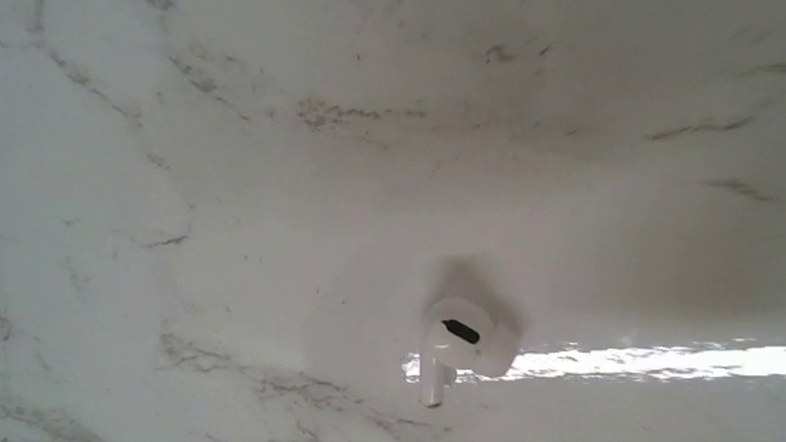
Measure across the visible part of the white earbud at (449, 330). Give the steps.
Actual span ≈ 1.6 cm
Edge pixels: (437, 302), (468, 369)
Apparent span = √((468 − 437)² + (369 − 302)²) = 74 px
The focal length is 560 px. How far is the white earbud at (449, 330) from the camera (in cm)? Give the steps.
Distance = focal length × actual span ÷ apparent span = 560 × 1.6 ÷ 74 = 12.1 cm
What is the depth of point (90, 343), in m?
0.193
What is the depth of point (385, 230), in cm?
13.0
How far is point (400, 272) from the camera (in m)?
0.134
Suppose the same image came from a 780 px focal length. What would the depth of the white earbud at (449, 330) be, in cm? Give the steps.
Distance = focal length × actual span ÷ apparent span = 780 × 1.6 ÷ 74 = 16.9 cm
